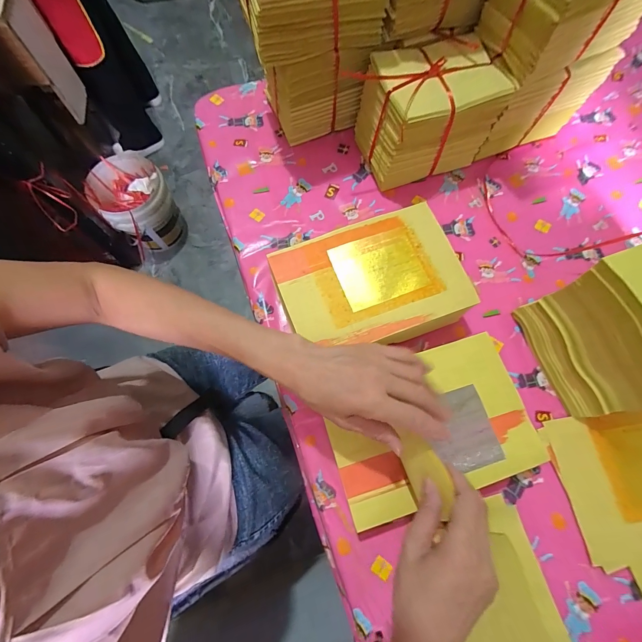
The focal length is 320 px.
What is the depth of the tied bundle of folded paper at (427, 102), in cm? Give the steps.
Edge pixels: (362, 91), (516, 91)
Actual span: about 23.1 cm
Span in the image = 516 - 362 = 154 px
Distance = focal length * actual span / span in the image = 320 * 23.1 / 154 = 48.0 cm
